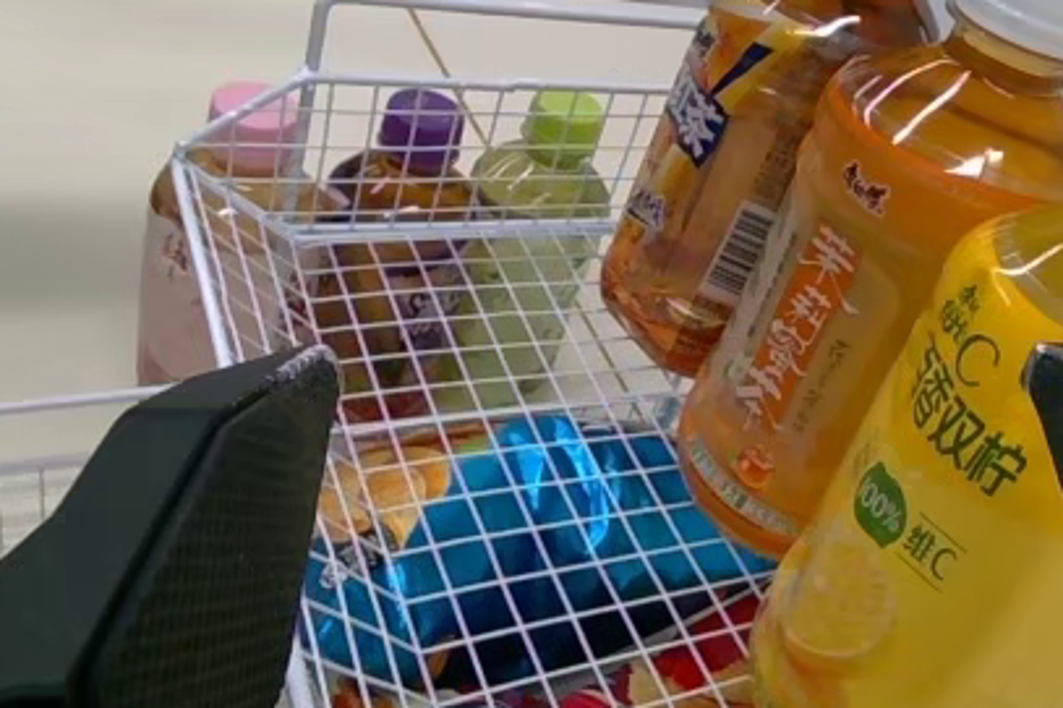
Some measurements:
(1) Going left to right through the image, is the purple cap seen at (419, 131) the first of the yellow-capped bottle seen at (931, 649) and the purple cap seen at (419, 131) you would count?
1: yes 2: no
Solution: 1: yes
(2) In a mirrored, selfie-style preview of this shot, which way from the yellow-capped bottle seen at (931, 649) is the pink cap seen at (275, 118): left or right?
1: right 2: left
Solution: 1: right
